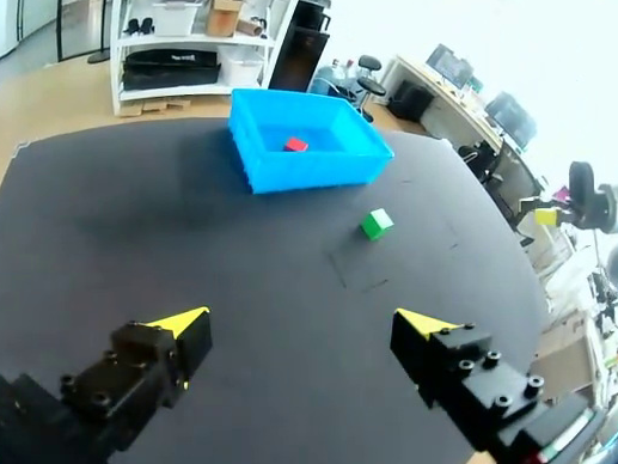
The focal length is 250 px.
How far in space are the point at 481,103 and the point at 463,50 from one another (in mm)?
705

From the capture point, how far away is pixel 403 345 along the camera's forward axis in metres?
0.092

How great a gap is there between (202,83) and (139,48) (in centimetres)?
61.4

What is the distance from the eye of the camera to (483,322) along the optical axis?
34.2 cm

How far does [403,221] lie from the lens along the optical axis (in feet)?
1.317

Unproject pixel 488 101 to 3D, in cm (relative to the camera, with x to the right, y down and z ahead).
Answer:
(205.9, -144.7, 202.6)

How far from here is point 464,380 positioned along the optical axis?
51 mm

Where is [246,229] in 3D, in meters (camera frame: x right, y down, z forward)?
(-0.073, -0.003, 0.291)

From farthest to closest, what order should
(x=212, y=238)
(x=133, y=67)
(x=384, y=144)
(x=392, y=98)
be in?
(x=392, y=98) → (x=133, y=67) → (x=384, y=144) → (x=212, y=238)

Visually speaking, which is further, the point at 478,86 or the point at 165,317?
the point at 478,86

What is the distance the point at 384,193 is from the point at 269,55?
1.662 m

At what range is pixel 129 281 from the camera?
203mm

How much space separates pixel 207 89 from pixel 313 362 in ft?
5.964

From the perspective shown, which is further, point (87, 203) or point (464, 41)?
point (464, 41)

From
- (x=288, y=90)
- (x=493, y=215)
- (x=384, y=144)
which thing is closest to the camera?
(x=384, y=144)

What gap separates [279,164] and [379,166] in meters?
0.183

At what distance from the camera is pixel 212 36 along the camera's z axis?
1097 millimetres

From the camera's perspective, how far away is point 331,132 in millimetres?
476

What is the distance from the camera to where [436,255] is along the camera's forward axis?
1.274 ft

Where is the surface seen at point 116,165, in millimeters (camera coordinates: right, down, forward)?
(-266, -89, 264)

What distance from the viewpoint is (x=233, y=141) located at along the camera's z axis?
368 mm

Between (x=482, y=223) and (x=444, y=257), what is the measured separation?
10.33 inches

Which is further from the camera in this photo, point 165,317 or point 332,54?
point 332,54
